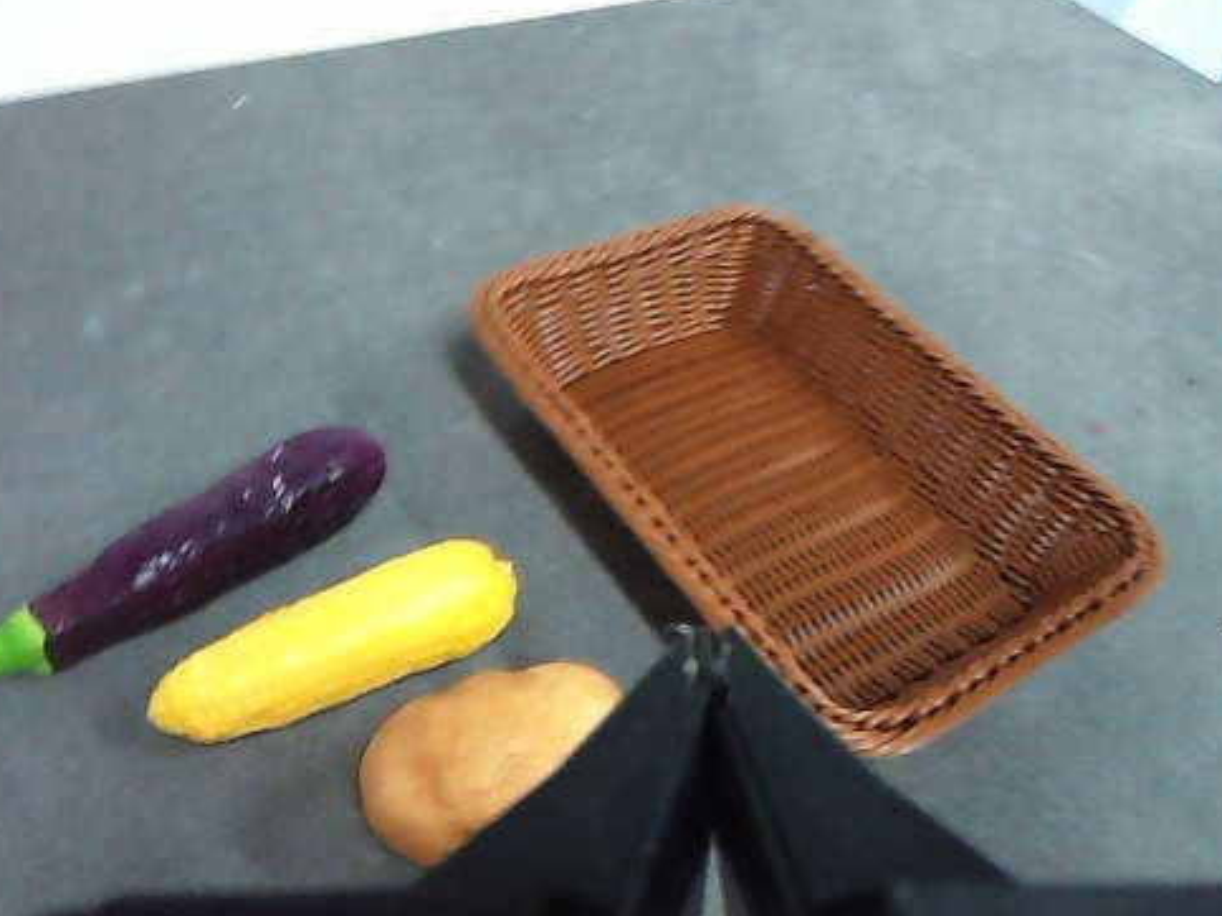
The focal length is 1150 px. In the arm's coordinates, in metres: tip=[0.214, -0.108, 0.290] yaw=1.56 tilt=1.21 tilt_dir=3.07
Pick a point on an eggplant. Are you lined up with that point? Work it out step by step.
Eggplant: pixel (196, 547)
Going straight down, the gripper lands: below the image
Gap right in the image ≈ -0.165 m
Gap up in the image ≈ 0.224 m
Image right, in the arm's axes = (cos(yaw), sin(yaw)) = (cos(1.56), sin(1.56)) = (0.011, 1.000)
Image up, in the arm's axes = (-sin(yaw), cos(yaw)) = (-1.000, 0.011)
Move = gap right × image right + gap up × image up = -0.165 × (0.011, 1.000) + 0.224 × (-1.000, 0.011) = (-0.226, -0.163) m
Goal = tip + move = (0.214, -0.108) + (-0.226, -0.163) = (-0.012, -0.271) m
Distance to move = √((-0.226)² + (-0.163)²) = 0.279 m
Lined up (within 0.02 m)? 0.279 ≥ 0.02, so no
